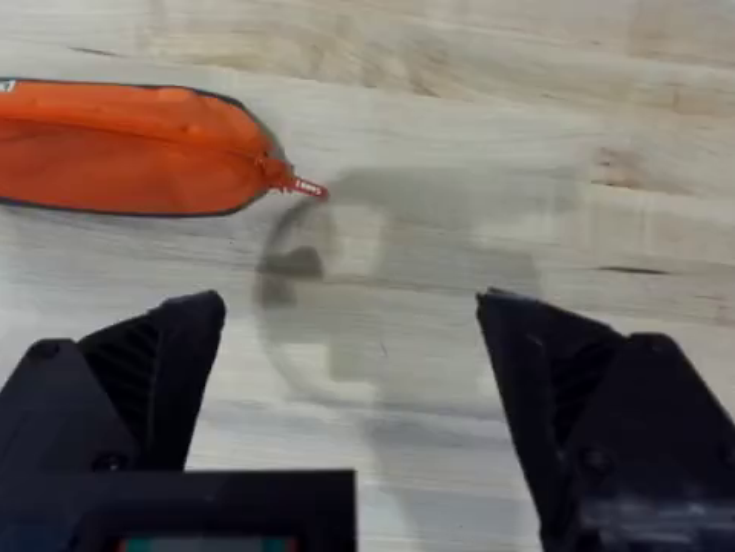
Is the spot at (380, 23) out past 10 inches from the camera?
Yep.
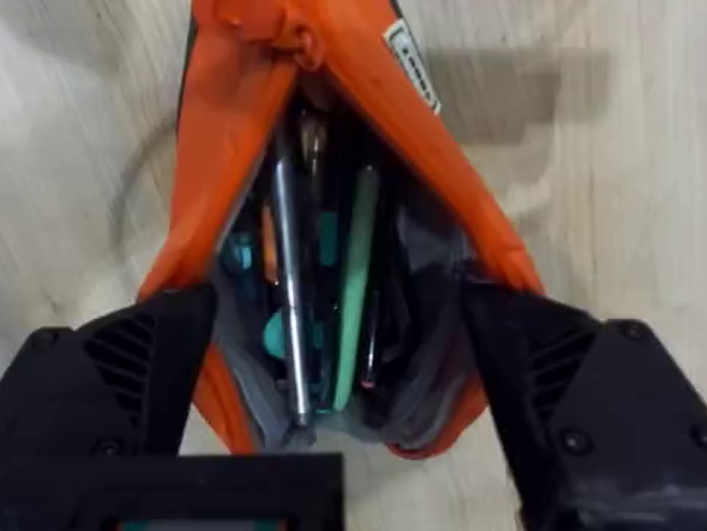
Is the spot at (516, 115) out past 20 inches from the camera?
Nope.
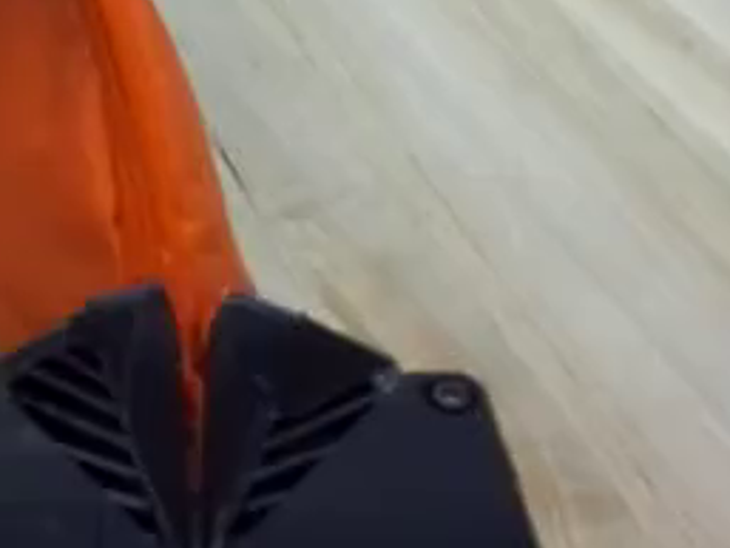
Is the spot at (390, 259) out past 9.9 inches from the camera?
Yep.
